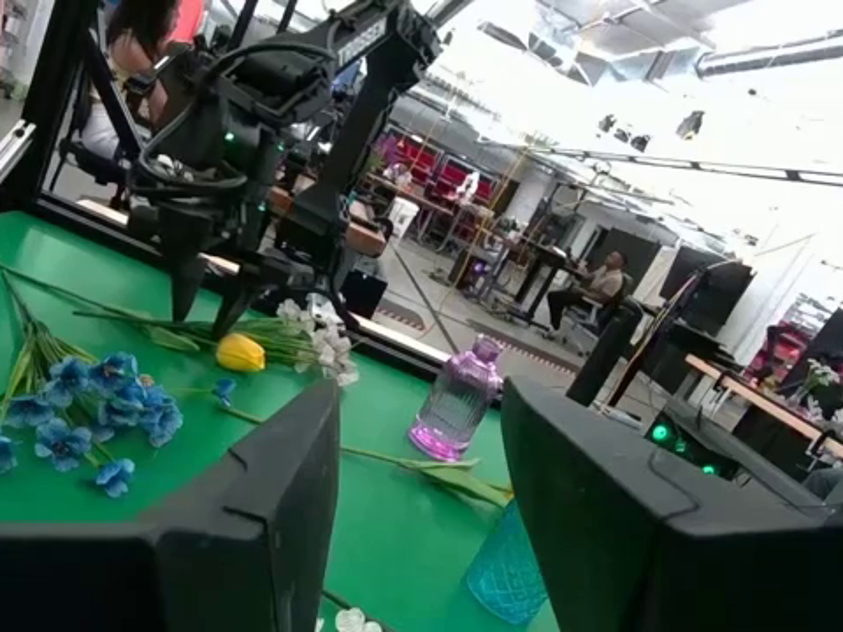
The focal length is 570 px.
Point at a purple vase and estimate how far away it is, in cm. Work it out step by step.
Position in the image: (468, 385)
Endpoints: (434, 383), (485, 411)
Span in the image = sqrt((485 - 434)^2 + (411 - 383)^2) = 58 px
Physical span ≈ 5.8 cm
Distance = focal length * physical span / span in the image = 570 * 5.8 / 58 = 57.0 cm
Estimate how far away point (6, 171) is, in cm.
67.4
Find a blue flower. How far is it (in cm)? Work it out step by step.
Position in the image: (62, 441)
Endpoints: (37, 437), (85, 454)
Span in the image = sqrt((85 - 37)^2 + (454 - 437)^2) = 51 px
Physical span ≈ 2.9 cm
Distance = focal length * physical span / span in the image = 570 * 2.9 / 51 = 32.4 cm
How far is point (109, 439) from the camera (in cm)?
38.7
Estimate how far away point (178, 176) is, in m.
0.47
